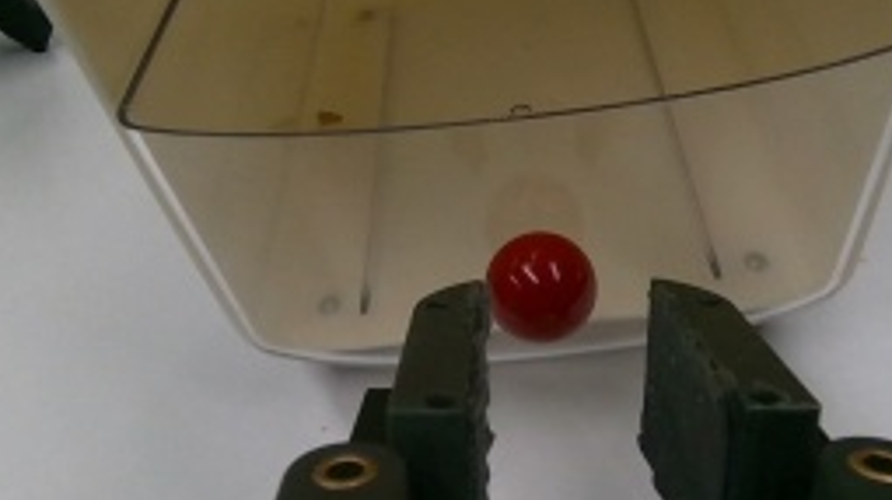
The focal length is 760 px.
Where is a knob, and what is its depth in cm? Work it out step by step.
Position in the image: (543, 284)
Edge pixels: (487, 286), (596, 286)
Span in the image = 596 − 487 = 109 px
True span ≈ 1.4 cm
Depth = focal length × true span / span in the image = 760 × 1.4 / 109 = 9.8 cm
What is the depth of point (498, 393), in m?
0.171
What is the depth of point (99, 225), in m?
0.226
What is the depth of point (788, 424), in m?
0.070
